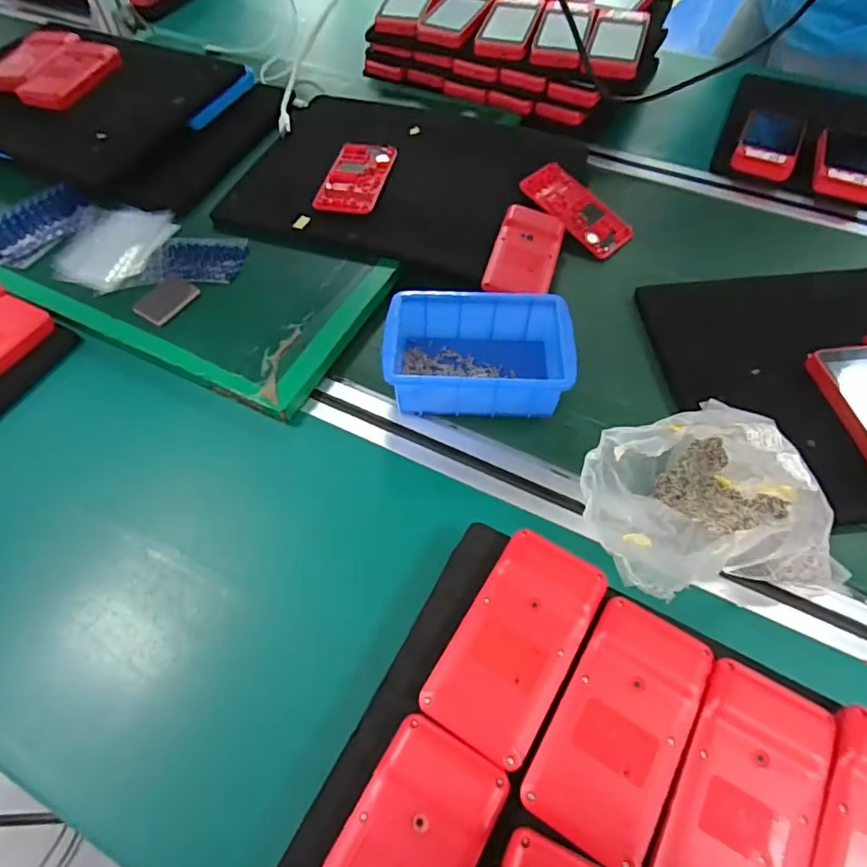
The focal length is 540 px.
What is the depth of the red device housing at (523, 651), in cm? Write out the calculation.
Opposite edges: (570, 552), (460, 741)
Actual span ≈ 12.2 cm
Apparent span = √((570 - 460)² + (741 - 552)²) = 219 px
Depth = focal length × actual span / apparent span = 540 × 12.2 / 219 = 30.1 cm
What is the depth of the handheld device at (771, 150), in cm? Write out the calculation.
Opposite edges: (779, 112), (757, 179)
Actual span ≈ 7.9 cm
Apparent span = √((779 - 757)² + (179 - 112)²) = 71 px
Depth = focal length × actual span / apparent span = 540 × 7.9 / 71 = 60.1 cm
